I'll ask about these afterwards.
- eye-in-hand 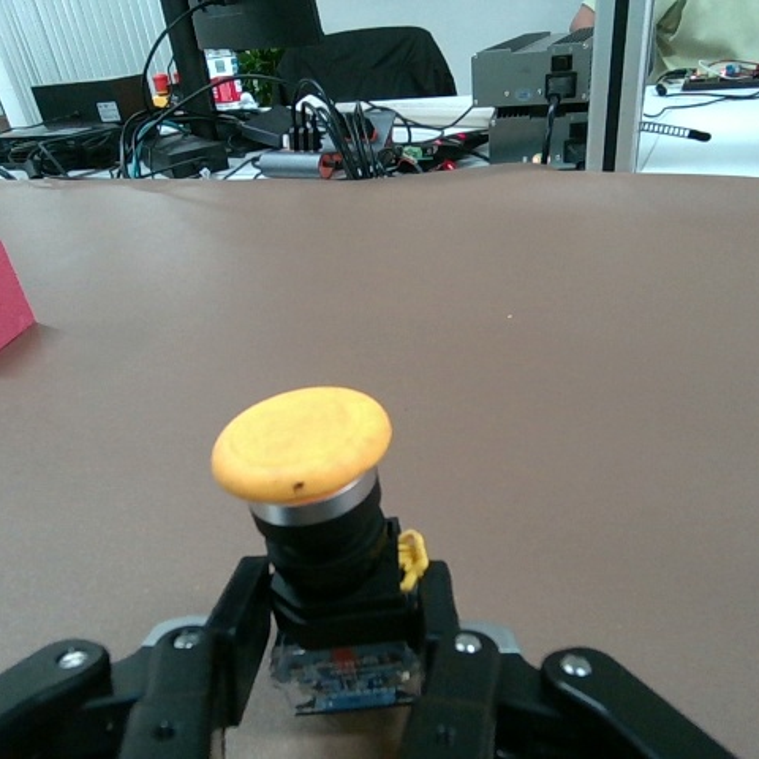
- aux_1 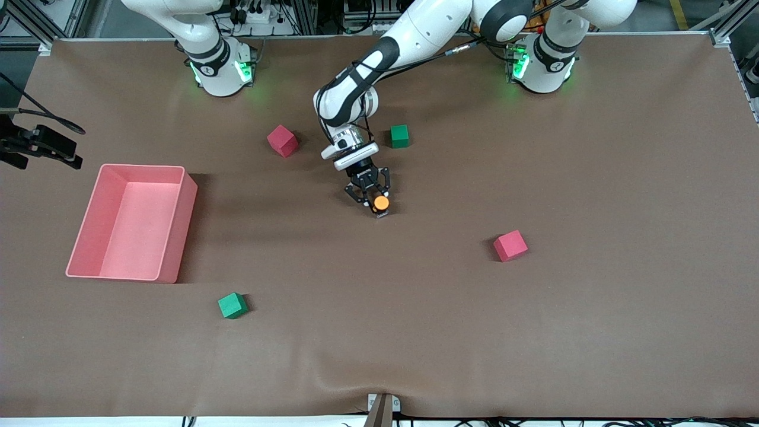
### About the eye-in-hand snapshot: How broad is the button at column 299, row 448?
roughly 0.04 meters

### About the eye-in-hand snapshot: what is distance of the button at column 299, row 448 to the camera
Depth: 0.12 meters.

